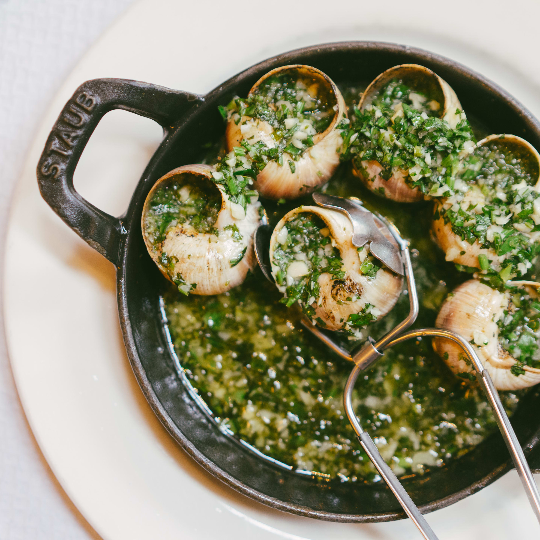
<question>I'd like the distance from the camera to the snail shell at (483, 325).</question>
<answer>17.2 centimeters</answer>
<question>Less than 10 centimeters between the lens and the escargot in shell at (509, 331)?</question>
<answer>no</answer>
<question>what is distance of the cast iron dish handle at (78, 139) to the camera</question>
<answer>15.9 centimeters</answer>
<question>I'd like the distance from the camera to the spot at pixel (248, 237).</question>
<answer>17.9 centimeters</answer>
